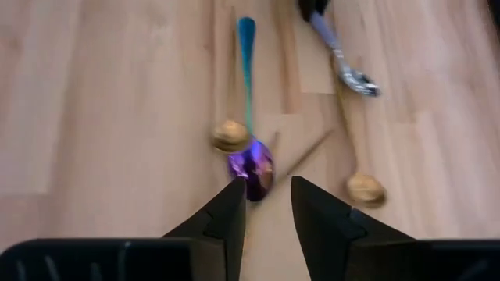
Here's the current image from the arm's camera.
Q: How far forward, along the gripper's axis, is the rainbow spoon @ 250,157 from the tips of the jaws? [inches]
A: 4.4 in in the pointing direction.
